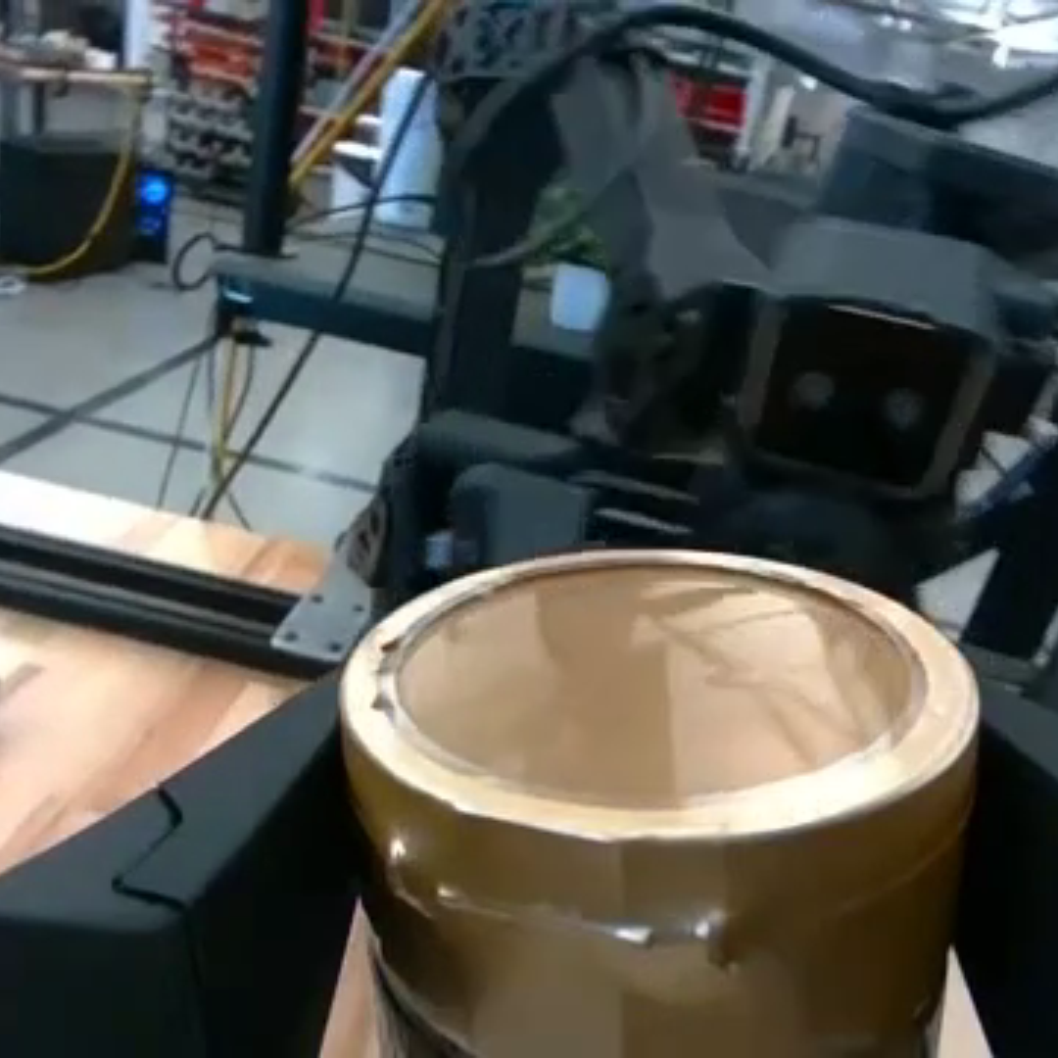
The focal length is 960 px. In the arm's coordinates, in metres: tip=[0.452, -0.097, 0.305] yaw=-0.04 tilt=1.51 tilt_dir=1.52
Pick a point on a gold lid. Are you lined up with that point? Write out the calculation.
Gold lid: pixel (615, 695)
Spot straight below the gripper: (631, 703)
Error right in the picture ≈ -0.005 m
Error up in the picture ≈ -0.016 m
Picture right, in the arm's axes = (cos(yaw), sin(yaw)) = (cos(-0.04), sin(-0.04)) = (0.999, -0.040)
Picture up, in the arm's axes = (-sin(yaw), cos(yaw)) = (0.040, 0.999)
Move = error right · picture right + error up · picture up = -0.005 · (0.999, -0.040) + (-0.016) · (0.040, 0.999) = (-0.006, -0.016) m
Target = tip + move = (0.452, -0.097) + (-0.006, -0.016) = (0.446, -0.113) m
Length of the move = √((-0.006)² + (-0.016)²) = 0.017 m
Lined up (within 0.02 m)? 0.017 < 0.02, so yes
